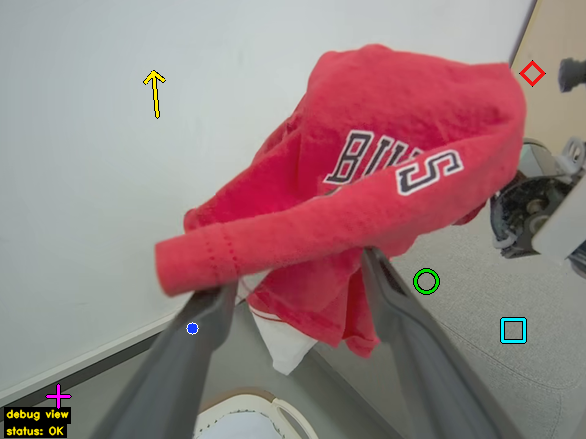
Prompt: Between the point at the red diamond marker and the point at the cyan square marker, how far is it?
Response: approx. 109.5 cm

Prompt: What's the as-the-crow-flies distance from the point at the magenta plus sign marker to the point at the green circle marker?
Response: approx. 73.9 cm

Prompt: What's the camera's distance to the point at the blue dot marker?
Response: approx. 7.3 cm

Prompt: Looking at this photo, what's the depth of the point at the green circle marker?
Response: approx. 47.2 cm

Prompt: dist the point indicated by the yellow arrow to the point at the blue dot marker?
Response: approx. 49.1 cm

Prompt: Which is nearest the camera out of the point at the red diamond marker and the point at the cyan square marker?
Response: the point at the cyan square marker

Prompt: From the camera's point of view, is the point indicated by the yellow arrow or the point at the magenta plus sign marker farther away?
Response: the point at the magenta plus sign marker

